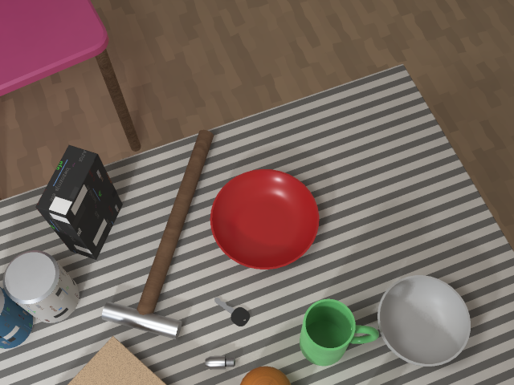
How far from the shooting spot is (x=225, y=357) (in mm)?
913

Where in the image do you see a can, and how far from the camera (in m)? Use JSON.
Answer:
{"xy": [41, 286], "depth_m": 0.852}

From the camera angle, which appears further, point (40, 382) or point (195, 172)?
point (195, 172)

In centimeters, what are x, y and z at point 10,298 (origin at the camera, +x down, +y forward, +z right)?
(14.1, 86.7, -32.6)

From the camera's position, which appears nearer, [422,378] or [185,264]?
[422,378]

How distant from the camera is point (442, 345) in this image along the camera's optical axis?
0.912m

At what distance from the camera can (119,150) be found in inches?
69.71

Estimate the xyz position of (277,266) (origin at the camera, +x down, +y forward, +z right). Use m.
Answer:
(0.107, 0.944, 0.030)

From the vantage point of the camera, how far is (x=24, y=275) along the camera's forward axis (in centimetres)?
85.9

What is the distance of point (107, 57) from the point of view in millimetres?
1404

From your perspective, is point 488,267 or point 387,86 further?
point 387,86

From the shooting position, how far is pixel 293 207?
1007 mm

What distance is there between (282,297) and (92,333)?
27.7cm

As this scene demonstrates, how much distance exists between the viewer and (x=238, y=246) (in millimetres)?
980

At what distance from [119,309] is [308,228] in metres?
0.299

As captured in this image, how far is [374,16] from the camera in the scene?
1.951 meters

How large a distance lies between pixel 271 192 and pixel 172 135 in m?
0.826

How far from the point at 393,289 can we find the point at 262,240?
0.679ft

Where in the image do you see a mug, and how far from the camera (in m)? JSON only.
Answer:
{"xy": [331, 332], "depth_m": 0.928}
